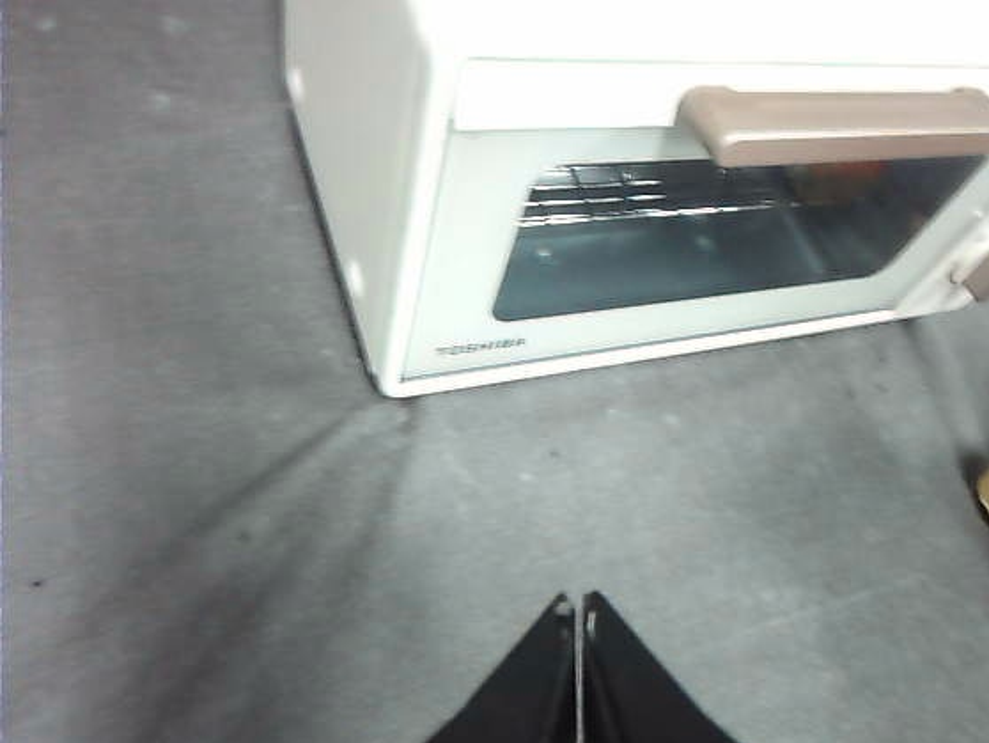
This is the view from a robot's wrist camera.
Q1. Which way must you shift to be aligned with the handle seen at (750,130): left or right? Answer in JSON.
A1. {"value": "right"}

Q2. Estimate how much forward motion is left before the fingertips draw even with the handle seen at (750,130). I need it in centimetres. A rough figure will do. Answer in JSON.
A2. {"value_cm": 15}

